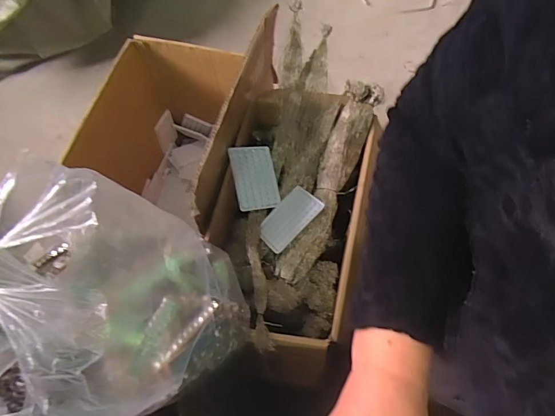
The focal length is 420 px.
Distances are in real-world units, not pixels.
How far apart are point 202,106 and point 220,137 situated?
504mm

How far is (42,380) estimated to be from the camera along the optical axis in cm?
43.4

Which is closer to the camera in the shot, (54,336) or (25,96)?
(54,336)

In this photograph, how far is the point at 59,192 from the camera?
514 millimetres

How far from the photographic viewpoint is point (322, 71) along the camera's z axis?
2.841 feet

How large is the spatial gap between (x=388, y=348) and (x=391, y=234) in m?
0.09

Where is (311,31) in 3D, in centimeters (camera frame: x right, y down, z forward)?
(12.9, -67.5, 159.1)

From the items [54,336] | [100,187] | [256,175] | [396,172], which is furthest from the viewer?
[256,175]

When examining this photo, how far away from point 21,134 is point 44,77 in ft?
0.80

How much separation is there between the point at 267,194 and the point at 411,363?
1.983 feet

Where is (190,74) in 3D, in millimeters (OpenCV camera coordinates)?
(-236, -365, 1137)

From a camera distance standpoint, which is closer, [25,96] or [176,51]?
[176,51]

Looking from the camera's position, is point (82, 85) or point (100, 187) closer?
point (100, 187)

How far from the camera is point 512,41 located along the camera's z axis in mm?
189

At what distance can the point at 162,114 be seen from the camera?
1310mm

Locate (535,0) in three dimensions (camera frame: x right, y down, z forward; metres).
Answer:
(0.109, -0.088, 0.177)

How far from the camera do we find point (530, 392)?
6.82 inches

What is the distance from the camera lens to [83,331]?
0.46 metres

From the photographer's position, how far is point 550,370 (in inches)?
6.61

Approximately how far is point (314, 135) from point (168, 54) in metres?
0.48

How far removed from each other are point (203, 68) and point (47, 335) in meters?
0.83

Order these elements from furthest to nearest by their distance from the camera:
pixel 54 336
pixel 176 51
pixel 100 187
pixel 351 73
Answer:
pixel 351 73
pixel 176 51
pixel 100 187
pixel 54 336

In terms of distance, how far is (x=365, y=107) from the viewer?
2.717 feet
